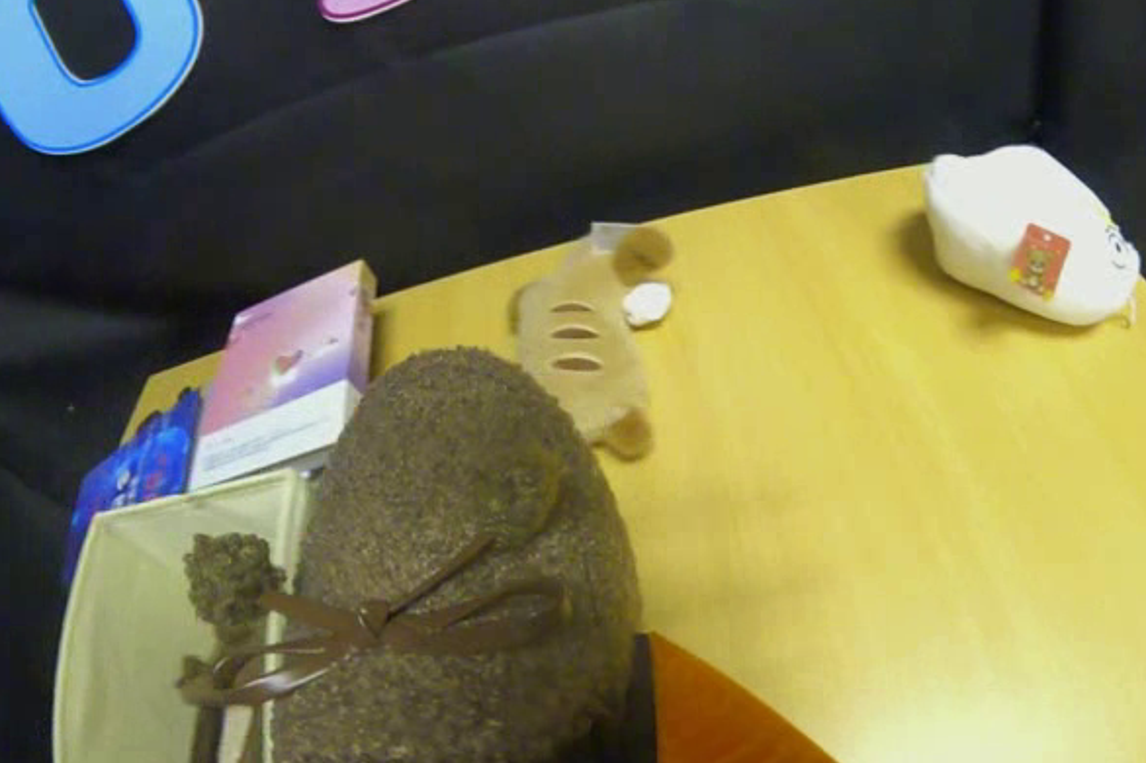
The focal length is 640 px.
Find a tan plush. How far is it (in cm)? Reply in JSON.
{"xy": [585, 341], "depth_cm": 46.4}
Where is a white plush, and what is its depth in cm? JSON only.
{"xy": [1035, 233], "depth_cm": 37.4}
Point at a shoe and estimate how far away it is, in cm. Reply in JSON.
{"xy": [458, 576], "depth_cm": 11.7}
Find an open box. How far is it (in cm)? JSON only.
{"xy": [135, 673], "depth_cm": 29.3}
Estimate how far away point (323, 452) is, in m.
0.419
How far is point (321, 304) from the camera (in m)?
0.541
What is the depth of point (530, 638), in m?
0.108
